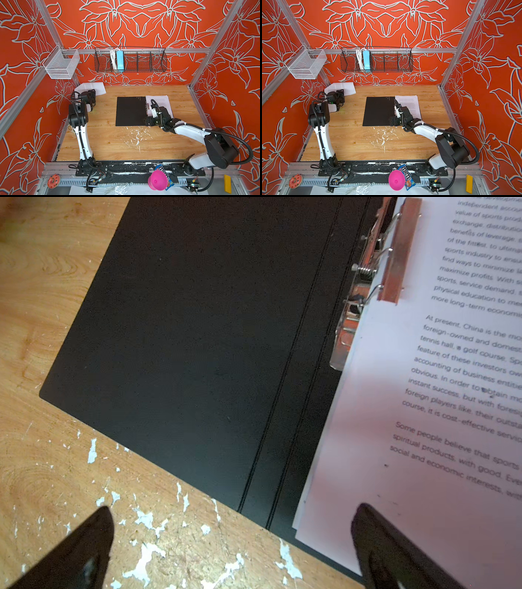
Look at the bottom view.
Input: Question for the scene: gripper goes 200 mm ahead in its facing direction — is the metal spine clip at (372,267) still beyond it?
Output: no
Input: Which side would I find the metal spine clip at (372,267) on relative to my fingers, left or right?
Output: right
